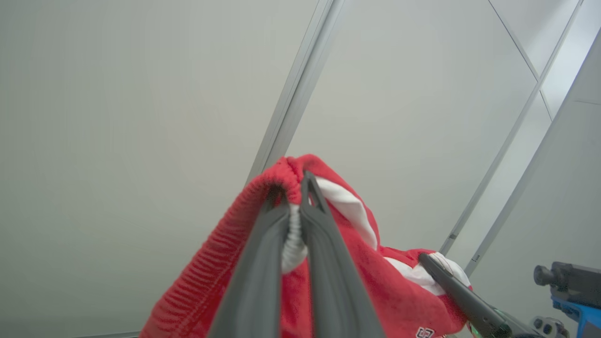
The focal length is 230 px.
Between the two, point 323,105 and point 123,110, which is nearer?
point 123,110

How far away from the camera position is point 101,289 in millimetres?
454

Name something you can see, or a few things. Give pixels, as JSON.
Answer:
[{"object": "ribbed red waistband", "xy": [225, 243]}]

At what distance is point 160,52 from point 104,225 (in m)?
0.334

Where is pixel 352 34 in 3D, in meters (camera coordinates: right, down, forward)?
(0.110, -0.275, 0.502)

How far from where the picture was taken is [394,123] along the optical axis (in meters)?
0.637

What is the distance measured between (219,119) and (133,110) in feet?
0.469

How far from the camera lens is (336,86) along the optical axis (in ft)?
1.728

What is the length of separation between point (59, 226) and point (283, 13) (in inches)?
22.24

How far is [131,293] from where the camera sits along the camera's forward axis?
48.4 centimetres

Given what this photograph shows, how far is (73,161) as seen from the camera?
0.371m

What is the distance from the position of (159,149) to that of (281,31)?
32.3 centimetres

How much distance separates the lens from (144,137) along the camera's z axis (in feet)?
1.334

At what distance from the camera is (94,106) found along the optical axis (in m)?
0.360

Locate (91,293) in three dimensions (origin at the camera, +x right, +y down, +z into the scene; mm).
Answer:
(-429, 270, 447)

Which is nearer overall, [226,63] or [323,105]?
[226,63]

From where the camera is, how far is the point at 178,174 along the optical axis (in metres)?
0.454

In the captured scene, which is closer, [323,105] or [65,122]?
[65,122]
